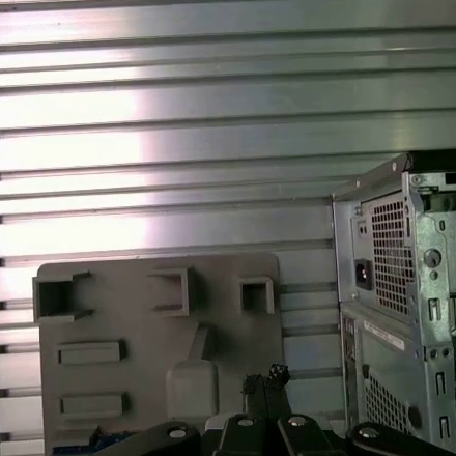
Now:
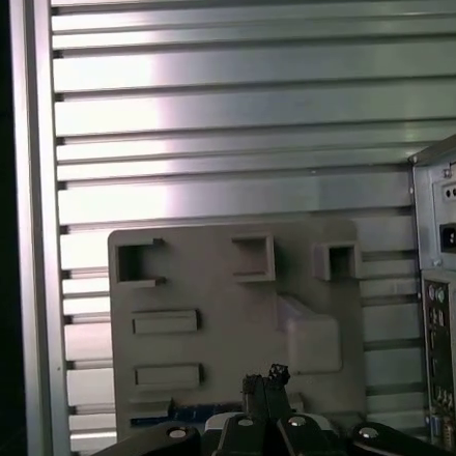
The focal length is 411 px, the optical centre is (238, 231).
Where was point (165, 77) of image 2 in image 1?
[94, 114]
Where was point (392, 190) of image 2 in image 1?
[316, 223]
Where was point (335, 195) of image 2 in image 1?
[258, 228]
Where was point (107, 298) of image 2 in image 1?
[37, 329]
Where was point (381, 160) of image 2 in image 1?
[304, 194]
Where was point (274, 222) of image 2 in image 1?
[198, 255]
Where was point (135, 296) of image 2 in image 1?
[61, 328]
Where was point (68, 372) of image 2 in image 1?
[0, 400]
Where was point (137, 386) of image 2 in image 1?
[63, 414]
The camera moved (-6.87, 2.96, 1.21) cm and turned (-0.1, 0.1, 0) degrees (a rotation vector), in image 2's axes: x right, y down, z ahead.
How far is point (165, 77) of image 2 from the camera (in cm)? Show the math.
Same point in image 1: (94, 114)
Lens distortion: small
Without the rotation = (94, 114) rotated by (0.1, -0.1, 0) degrees = (93, 113)
Shift in x = 93 - 165 = -72 px
Pixels from centre = 93 - 238 = -145 px
Depth = (focal length * move right - pixels from centre * move ahead) / shift = (411 * (-6.87) - (-145) * 1.21) / (-72) = (-2823.57 - (-175.45)) / (-72) = -2648.12 / (-72) = 36.8 cm
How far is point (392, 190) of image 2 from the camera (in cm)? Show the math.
Same point in image 1: (316, 223)
Lens distortion: small
Without the rotation = (316, 223) rotated by (0.1, -0.1, 0) degrees = (315, 222)
Shift in x = 315 - 392 = -77 px
Pixels from centre = 315 - 238 = 77 px
Depth = (focal length * move right - pixels from centre * move ahead) / shift = (411 * (-6.87) - 77 * 1.21) / (-77) = (-2823.57 - 93.17) / (-77) = -2916.74 / (-77) = 37.9 cm
